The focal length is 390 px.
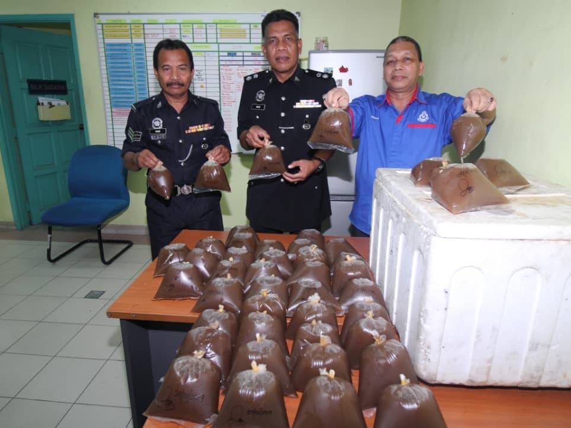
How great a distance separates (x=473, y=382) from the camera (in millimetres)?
911

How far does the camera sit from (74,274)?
3.28m

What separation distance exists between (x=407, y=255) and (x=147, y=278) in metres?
0.96

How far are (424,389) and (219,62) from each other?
356cm

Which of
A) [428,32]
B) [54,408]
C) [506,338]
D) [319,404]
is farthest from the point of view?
[428,32]

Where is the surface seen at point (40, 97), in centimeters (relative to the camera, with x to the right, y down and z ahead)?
(-282, -134, 437)

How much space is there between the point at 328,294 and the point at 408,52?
3.75ft

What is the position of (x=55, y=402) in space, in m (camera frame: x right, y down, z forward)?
(-1.14, 0.94, 1.88)

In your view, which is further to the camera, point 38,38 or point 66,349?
point 38,38

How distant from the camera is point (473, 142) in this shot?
1.39m

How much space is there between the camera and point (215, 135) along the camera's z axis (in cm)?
236

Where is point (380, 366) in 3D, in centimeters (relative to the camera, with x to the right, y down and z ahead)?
(20, 33, 85)

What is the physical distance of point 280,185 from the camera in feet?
7.29

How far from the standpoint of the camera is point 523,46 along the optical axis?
5.00 ft

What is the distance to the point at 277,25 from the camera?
1917 mm

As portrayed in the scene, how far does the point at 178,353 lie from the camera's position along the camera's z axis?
3.16 ft

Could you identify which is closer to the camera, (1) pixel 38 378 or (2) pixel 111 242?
(1) pixel 38 378

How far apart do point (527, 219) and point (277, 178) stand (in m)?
1.52

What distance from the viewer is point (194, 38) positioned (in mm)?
3664

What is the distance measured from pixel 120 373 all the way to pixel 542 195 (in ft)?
6.95

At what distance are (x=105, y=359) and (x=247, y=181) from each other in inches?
87.4

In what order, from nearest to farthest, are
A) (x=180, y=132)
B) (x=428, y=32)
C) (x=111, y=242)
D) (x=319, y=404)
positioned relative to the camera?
(x=319, y=404) < (x=180, y=132) < (x=428, y=32) < (x=111, y=242)
